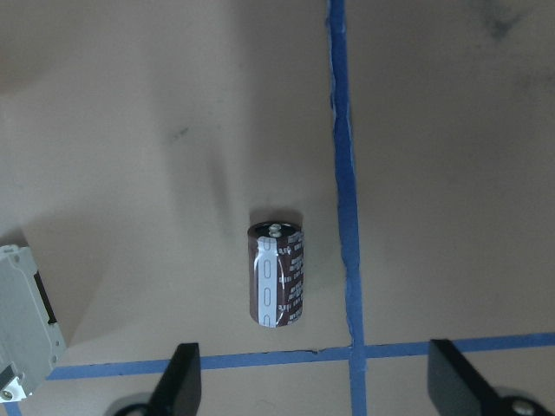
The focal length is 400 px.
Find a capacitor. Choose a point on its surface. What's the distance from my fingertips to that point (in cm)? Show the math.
Where the fingertips would meet: at (310, 353), depth ≈ 16.0 cm
Capacitor: at (277, 274), depth ≈ 20.6 cm
Forward = object depth − fingertip depth = 20.6 − 16.0 = 4.6 cm
Right of the fingertips ≈ -1.4 cm
Down from the fingertips ≈ -2.4 cm
Distance = √(forward² + right² + down²) = √(4.6² + (-1.4)² + (-2.4)²) = 5.4 cm
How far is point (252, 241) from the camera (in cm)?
20.7
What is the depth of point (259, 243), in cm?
20.4
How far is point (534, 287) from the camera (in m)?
0.237
